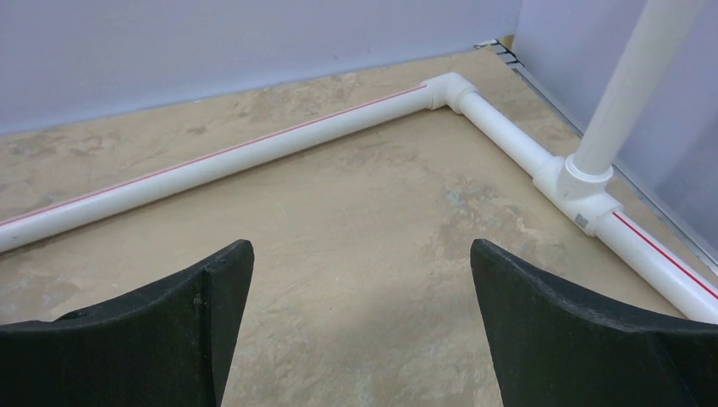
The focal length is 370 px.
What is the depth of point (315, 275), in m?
0.290
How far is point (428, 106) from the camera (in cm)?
41.5
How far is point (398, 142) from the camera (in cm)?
38.9
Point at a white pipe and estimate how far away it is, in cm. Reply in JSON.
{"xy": [666, 19], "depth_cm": 19.4}
